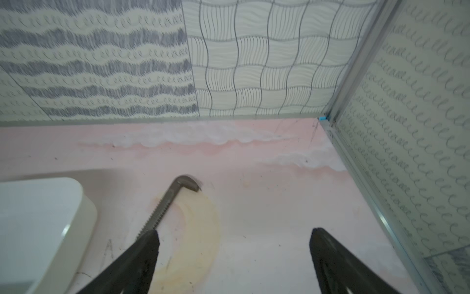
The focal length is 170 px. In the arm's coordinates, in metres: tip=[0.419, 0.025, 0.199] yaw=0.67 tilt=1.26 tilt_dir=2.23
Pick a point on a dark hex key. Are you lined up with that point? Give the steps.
Dark hex key: at (168, 203)
Where the gripper would land if lowered straight down: (230, 289)
Gap right in the picture: about -0.115 m
Gap up in the picture: about 0.110 m
Picture right, in the arm's axes = (cos(yaw), sin(yaw)) = (cos(0.67), sin(0.67)) = (0.784, 0.621)
Picture up, in the arm's axes = (-sin(yaw), cos(yaw)) = (-0.621, 0.784)
Move = gap right * picture right + gap up * picture up = -0.115 * (0.784, 0.621) + 0.110 * (-0.621, 0.784) = (-0.158, 0.015) m
Goal = tip + move = (0.419, 0.025) + (-0.158, 0.015) = (0.261, 0.040) m
Length of the move = sqrt((-0.158)^2 + 0.015^2) = 0.159 m
Lined up (within 0.02 m)? 0.159 >= 0.02, so no
